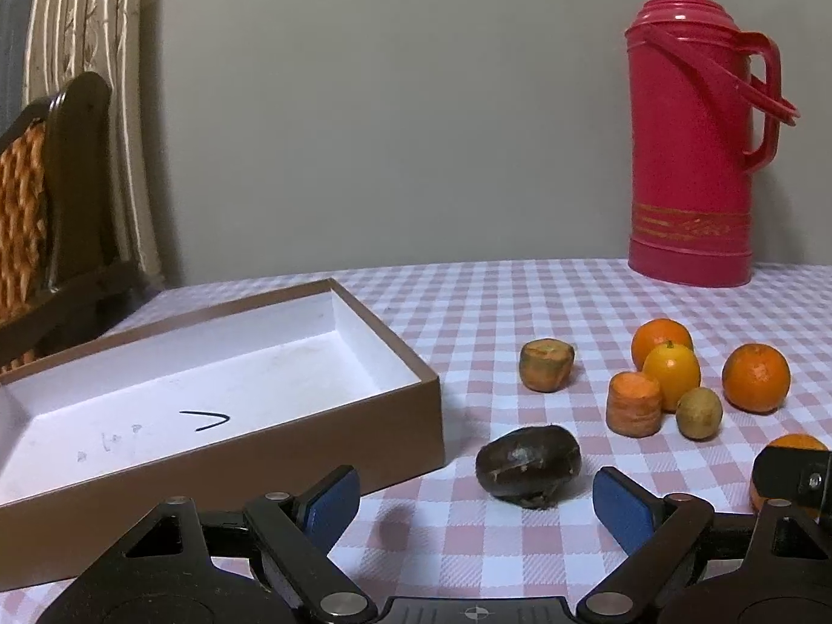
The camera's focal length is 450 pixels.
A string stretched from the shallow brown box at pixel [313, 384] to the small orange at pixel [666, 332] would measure 222 mm.
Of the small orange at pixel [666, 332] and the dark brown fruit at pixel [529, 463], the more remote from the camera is the small orange.
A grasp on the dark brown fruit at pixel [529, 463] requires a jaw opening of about 41 mm.
